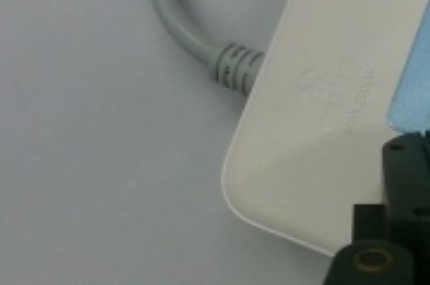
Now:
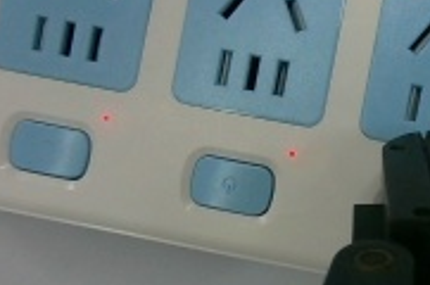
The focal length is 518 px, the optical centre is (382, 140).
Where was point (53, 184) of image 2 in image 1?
out of view
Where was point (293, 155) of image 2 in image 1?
out of view
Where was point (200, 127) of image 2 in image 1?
out of view
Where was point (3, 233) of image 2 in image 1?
out of view
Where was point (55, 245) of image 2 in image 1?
out of view
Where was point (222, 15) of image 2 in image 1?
out of view
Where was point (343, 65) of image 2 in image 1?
out of view
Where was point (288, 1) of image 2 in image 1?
out of view
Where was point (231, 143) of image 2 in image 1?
out of view
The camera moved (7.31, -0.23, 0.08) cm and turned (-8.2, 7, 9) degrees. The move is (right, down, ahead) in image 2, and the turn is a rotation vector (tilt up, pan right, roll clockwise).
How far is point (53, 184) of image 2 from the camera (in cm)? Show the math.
In image 1: out of view, so can't triangulate
Depth ≈ 11.5 cm
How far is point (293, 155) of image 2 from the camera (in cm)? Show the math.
In image 1: out of view, so can't triangulate
Depth ≈ 11.3 cm
